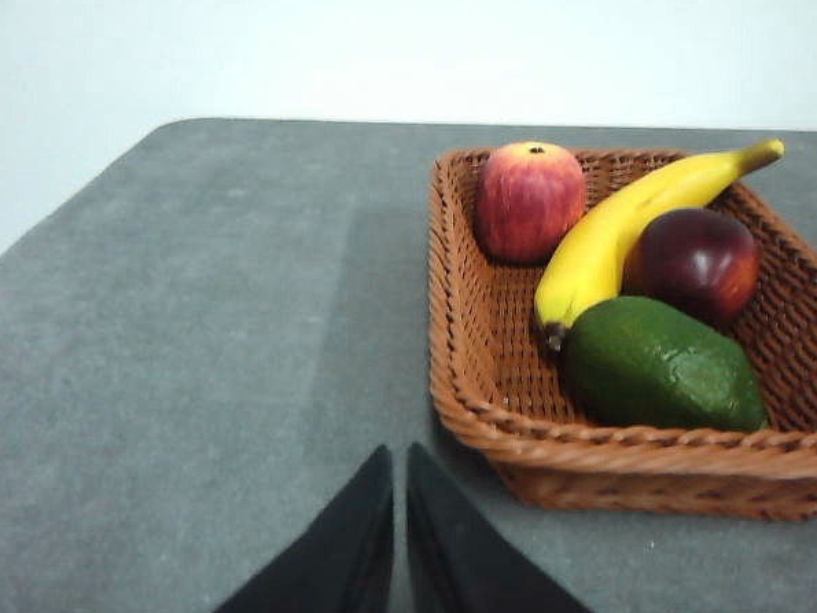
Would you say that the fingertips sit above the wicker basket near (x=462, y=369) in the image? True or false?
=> False.
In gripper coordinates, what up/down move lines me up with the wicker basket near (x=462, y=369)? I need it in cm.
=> You'd move 3.2 centimeters down.
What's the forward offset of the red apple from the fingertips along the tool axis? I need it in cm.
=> Close to 27.0 centimeters.
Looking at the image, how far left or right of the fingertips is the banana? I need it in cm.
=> Roughly 12.8 centimeters to the right.
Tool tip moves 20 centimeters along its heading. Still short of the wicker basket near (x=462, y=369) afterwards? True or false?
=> False
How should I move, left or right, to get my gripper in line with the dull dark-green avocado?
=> That's right.
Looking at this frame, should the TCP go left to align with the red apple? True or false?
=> False
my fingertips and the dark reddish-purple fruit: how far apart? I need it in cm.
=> Around 24.7 centimeters, I'd say.
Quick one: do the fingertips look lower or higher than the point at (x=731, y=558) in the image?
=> In the image, the fingertips appear higher than the point at (x=731, y=558).
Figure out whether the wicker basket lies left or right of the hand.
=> From what I can see, right.
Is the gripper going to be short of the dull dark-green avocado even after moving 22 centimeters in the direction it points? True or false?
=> False
